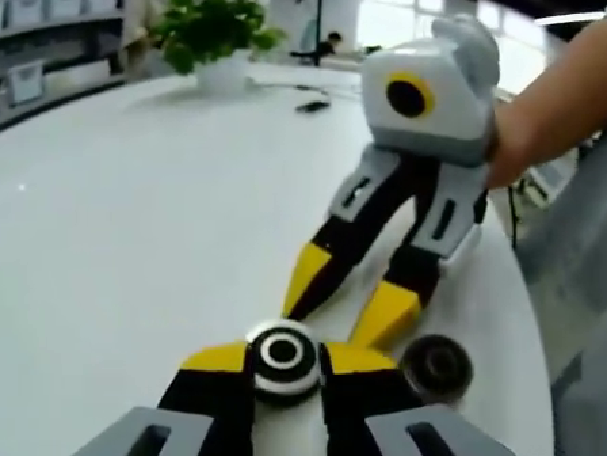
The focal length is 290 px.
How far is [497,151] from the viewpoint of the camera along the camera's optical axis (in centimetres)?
17.3

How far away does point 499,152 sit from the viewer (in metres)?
0.173

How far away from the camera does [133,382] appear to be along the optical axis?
114 millimetres

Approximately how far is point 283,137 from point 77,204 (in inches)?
11.72

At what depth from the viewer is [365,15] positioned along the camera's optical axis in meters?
3.649

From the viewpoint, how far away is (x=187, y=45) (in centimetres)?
55.4

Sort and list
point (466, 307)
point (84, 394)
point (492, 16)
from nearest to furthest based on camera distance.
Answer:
point (84, 394) < point (466, 307) < point (492, 16)

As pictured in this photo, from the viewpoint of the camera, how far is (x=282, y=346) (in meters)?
0.127

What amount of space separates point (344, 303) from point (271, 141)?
0.948ft

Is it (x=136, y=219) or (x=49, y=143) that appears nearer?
(x=136, y=219)

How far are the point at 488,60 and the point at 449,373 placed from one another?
0.535 feet

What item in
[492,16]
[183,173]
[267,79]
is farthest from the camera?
[492,16]

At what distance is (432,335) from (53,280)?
0.255 metres

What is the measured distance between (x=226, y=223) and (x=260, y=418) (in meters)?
0.158

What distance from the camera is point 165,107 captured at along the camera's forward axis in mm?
558

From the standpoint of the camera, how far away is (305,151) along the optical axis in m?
0.378

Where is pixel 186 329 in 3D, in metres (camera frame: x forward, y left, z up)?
(0.147, 0.065, -0.059)

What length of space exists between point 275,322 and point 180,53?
2.286ft

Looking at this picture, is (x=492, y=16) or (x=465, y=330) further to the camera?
(x=492, y=16)

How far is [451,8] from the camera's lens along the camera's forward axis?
10.363 ft

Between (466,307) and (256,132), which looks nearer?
(466,307)

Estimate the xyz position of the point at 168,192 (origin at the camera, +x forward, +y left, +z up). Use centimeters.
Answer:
(26.5, 13.5, 3.5)

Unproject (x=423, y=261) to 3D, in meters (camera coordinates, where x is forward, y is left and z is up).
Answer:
(0.133, -0.059, -0.017)
